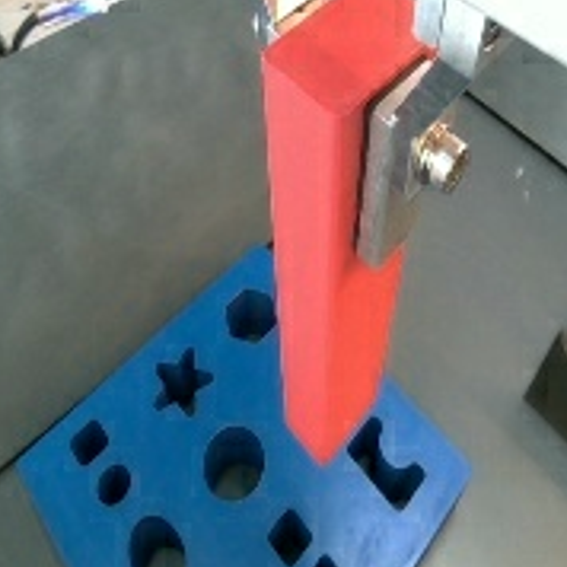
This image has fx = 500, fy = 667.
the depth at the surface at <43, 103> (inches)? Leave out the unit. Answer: 16.0
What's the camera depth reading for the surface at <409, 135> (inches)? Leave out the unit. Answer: 4.3
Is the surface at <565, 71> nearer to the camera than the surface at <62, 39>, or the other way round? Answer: surface at <62, 39>
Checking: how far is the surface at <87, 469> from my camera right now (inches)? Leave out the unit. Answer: 13.8
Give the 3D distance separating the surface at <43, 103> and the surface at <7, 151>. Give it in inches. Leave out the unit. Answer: 1.5
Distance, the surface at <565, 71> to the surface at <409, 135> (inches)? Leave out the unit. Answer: 22.0
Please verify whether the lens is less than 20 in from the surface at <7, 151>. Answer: yes
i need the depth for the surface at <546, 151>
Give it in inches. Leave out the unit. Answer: 22.8
